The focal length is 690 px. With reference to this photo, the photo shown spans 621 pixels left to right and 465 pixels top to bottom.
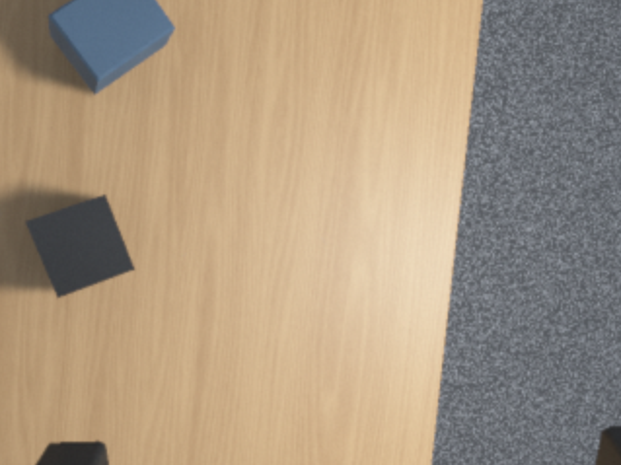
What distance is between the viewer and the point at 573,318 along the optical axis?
1.605 metres

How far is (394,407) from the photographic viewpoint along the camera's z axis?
480 mm

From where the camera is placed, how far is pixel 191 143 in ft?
1.412

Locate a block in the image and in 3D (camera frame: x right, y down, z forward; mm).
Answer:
(80, 246), at (-123, 8, 368)

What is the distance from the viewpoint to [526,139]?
61.01 inches

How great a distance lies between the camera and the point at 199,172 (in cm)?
43.2

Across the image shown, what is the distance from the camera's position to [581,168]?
1600 millimetres
